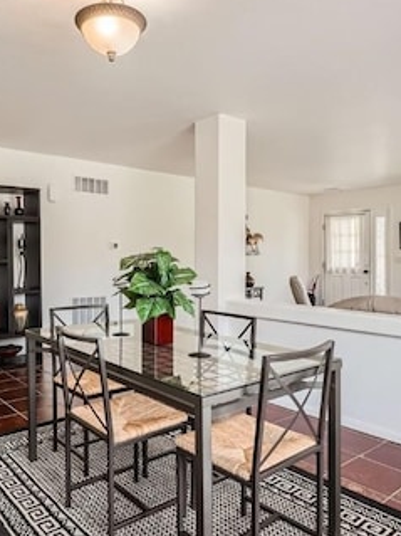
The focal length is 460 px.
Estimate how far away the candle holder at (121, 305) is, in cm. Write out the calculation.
Edges: (118, 276), (122, 335)
Physical size: about 36.4 cm
Apparent size = sqrt((122 - 118)^2 + (335 - 276)^2) = 59 px
Distance from the camera = focal length * physical size / apparent size = 460 * 36.4 / 59 = 283.8 cm
